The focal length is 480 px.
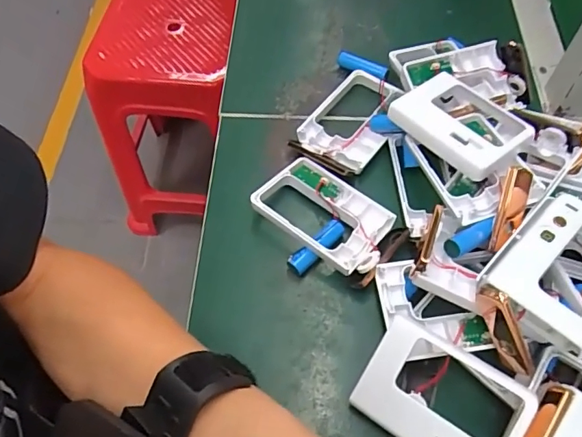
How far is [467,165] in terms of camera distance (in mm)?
332

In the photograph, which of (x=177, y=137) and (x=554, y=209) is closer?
(x=554, y=209)

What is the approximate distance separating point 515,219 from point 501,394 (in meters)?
0.12

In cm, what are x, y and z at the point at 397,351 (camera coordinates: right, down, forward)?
(6.6, 8.3, 29.5)

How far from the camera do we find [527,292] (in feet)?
0.89

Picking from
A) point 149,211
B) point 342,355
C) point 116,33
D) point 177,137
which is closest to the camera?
point 342,355

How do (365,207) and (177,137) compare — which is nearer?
(365,207)

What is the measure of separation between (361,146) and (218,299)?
0.17 metres

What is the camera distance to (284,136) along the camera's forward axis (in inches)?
16.88

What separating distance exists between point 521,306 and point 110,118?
848mm

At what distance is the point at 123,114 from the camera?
2.991ft

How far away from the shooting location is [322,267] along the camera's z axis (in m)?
0.36

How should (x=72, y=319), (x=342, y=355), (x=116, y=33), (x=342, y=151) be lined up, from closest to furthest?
(x=72, y=319) < (x=342, y=355) < (x=342, y=151) < (x=116, y=33)

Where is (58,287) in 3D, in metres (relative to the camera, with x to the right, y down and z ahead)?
(-0.136, 0.040, 0.294)

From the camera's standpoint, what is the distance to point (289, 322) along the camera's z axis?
34.1 centimetres

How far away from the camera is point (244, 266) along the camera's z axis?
0.36 metres

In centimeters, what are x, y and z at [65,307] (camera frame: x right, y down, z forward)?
(-13.0, 5.1, 28.9)

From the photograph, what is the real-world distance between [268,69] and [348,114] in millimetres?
151

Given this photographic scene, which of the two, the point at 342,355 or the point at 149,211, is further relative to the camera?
the point at 149,211

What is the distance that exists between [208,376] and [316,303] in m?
0.13

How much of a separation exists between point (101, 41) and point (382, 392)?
31.90 inches

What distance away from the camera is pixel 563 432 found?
0.805 feet

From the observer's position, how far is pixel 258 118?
1.429ft
